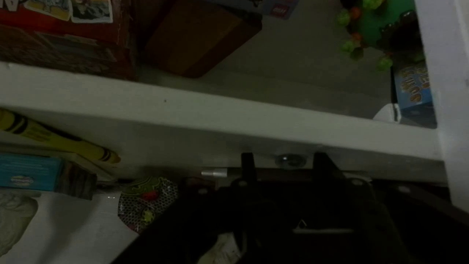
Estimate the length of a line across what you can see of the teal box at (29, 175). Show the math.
Physical size ≈ 2.1 cm
Opposite edges: (28, 188), (31, 156)
Size in pixels = sqrt((31 - 28)^2 + (188 - 156)^2) = 32 px
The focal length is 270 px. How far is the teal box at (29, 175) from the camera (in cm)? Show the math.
Depth = focal length * physical size / size in pixels = 270 * 2.1 / 32 = 17.7 cm
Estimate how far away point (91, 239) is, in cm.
45.4
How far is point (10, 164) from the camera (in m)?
0.171
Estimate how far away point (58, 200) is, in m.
0.457
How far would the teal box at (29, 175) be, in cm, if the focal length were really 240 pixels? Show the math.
Depth = focal length * physical size / size in pixels = 240 * 2.1 / 32 = 15.8 cm
